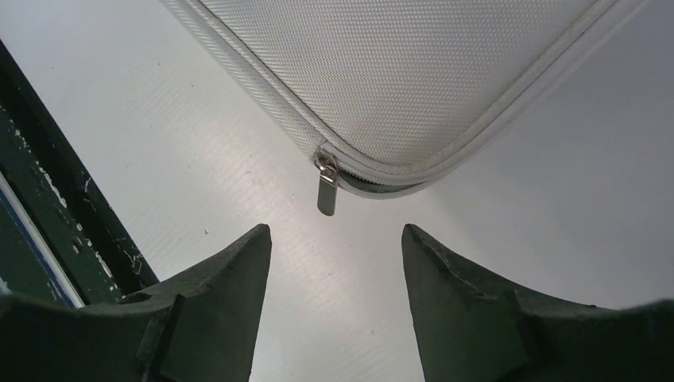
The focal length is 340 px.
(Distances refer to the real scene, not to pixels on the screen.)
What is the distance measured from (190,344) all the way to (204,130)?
23.3cm

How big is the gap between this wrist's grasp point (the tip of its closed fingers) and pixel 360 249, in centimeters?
10.1

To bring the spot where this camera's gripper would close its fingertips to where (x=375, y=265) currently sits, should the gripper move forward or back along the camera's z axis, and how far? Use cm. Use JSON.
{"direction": "forward", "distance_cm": 9.4}

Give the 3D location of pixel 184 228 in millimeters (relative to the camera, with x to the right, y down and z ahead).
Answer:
(-131, 31, 286)

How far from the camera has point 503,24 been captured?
12.2 centimetres

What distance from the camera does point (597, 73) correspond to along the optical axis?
19.3cm

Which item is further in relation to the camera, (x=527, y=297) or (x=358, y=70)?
(x=358, y=70)

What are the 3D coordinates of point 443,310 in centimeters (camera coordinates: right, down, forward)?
(2.8, 3.2, 9.1)

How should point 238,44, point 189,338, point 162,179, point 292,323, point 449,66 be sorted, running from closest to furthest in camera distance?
point 189,338, point 449,66, point 238,44, point 292,323, point 162,179

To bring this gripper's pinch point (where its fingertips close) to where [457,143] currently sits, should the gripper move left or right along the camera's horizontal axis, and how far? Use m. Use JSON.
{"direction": "right", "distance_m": 0.048}

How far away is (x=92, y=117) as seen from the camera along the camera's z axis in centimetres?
30.2

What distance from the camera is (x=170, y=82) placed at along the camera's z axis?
27.6 centimetres

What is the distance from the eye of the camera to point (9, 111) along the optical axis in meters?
0.327

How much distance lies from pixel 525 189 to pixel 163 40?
11.48 inches

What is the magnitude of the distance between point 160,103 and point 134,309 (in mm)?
263

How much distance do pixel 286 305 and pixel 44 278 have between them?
0.832 ft

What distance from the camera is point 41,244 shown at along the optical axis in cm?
32.9

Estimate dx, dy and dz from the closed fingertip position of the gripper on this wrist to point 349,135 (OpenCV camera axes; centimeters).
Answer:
(0.6, -4.2, 0.2)

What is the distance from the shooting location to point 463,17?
126 mm

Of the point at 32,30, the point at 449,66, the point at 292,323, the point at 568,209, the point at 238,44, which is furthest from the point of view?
the point at 32,30

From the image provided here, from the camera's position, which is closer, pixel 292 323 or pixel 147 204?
pixel 292 323

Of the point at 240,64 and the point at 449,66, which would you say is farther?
the point at 240,64

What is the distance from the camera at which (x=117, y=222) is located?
0.312 m

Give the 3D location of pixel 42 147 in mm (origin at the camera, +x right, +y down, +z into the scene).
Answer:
(-286, -42, 324)

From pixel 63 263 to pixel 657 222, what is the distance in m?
0.467

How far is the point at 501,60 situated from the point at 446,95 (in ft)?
0.073

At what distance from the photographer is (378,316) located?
246 mm
